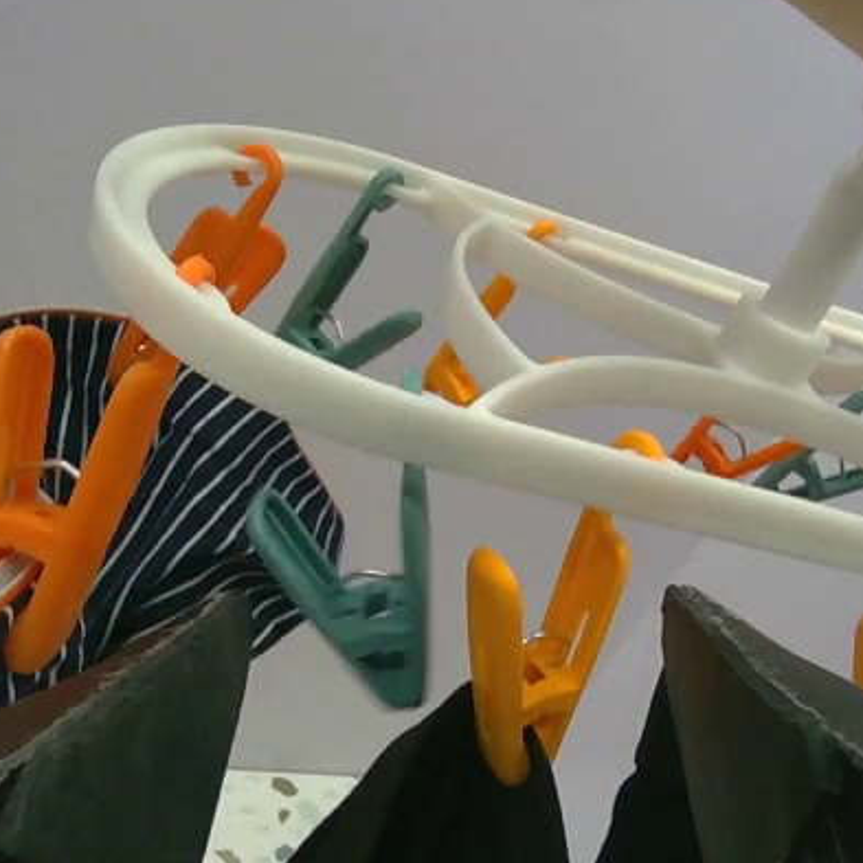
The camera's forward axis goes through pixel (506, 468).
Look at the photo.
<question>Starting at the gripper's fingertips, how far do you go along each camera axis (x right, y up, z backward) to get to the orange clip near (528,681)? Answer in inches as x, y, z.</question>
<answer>(0.5, -0.7, -0.8)</answer>
